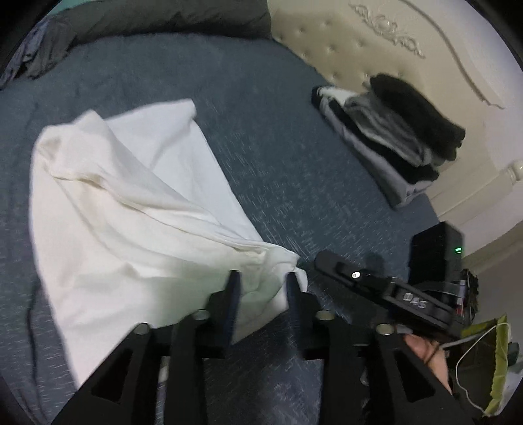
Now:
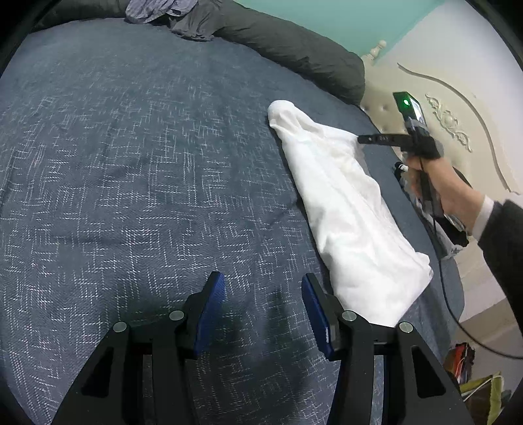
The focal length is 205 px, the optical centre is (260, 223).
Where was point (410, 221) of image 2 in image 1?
[321, 165]
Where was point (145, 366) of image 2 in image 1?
on the gripper
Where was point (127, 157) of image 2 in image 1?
out of view
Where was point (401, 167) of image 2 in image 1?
[319, 92]
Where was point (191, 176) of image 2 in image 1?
out of view
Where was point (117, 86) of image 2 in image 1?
out of view
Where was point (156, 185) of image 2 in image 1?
out of view
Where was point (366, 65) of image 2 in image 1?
out of view
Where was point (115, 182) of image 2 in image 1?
out of view
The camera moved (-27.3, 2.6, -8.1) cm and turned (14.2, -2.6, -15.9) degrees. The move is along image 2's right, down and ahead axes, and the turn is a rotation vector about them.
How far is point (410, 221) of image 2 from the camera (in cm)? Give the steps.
In image 1: (321, 165)
Lens distortion: too large to triangulate
Depth by eye ~ 46.3 cm
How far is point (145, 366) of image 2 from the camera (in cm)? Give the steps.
In image 1: it moves with the camera, so can't triangulate
Depth by eye ~ 7.8 cm
